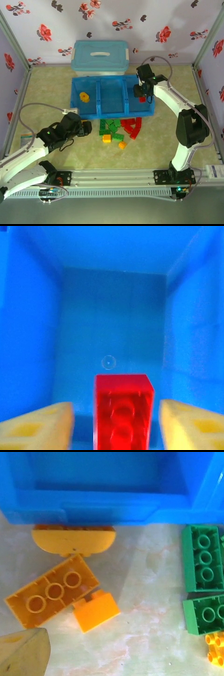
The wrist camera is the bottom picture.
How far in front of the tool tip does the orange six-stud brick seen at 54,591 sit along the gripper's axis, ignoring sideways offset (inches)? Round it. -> Roughly 3 inches
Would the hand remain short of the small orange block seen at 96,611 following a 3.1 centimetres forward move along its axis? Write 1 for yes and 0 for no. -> 1
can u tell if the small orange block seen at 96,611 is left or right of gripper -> Left
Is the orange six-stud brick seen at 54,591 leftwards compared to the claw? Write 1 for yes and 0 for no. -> 1
